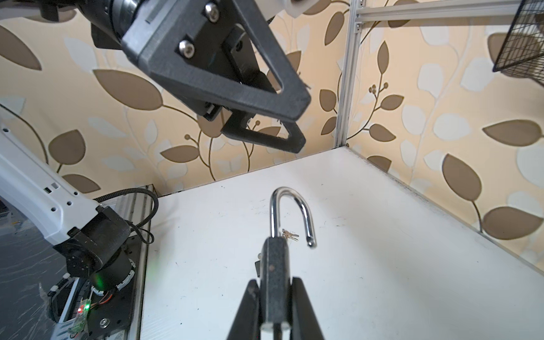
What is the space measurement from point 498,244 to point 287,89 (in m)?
0.653

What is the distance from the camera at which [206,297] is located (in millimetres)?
392

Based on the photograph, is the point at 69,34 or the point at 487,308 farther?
the point at 69,34

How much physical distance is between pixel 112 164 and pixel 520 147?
3.209ft

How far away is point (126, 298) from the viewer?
38.6cm

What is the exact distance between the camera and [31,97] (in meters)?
0.494

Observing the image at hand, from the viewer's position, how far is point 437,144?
54.9cm

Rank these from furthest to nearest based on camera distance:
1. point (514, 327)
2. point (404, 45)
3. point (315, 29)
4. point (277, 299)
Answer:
point (315, 29) > point (404, 45) > point (514, 327) > point (277, 299)

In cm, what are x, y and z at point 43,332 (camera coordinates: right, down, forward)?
(-37.5, 25.0, 35.5)

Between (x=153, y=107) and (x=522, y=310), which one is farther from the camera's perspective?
(x=153, y=107)

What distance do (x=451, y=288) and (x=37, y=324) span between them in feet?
2.394

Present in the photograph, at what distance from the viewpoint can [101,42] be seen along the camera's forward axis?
17.5 centimetres

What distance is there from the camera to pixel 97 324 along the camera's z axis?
0.354 meters

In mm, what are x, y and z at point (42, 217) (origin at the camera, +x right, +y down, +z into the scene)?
(-320, 62, 301)

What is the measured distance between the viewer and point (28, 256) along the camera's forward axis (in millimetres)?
477

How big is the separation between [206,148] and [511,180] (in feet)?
2.544

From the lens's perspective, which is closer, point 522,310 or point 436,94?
point 522,310

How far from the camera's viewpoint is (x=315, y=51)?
70.2 centimetres

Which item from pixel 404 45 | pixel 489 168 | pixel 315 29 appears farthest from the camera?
pixel 315 29

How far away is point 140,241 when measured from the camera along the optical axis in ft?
1.625

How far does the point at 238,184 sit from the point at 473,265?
59.0cm

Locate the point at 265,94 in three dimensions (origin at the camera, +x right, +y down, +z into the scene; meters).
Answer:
(-0.003, -0.037, 0.109)

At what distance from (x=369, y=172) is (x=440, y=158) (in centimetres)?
19.5
